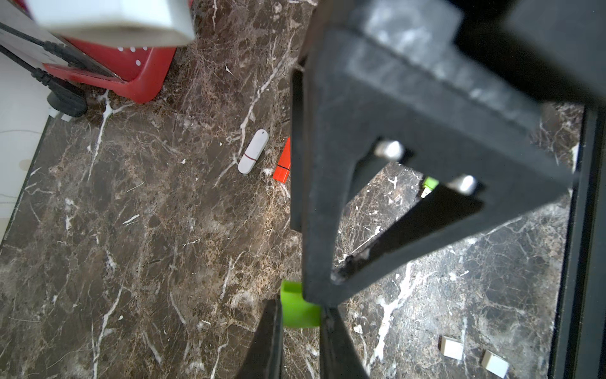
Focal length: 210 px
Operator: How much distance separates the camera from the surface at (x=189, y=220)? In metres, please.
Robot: 0.283
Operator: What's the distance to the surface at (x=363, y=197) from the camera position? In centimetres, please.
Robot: 25.9
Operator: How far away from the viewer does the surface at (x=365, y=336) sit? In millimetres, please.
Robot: 242
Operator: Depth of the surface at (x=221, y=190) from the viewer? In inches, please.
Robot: 11.1
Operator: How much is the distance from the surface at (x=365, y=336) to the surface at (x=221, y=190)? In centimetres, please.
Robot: 24.1
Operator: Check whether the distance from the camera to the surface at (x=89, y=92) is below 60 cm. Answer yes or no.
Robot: yes
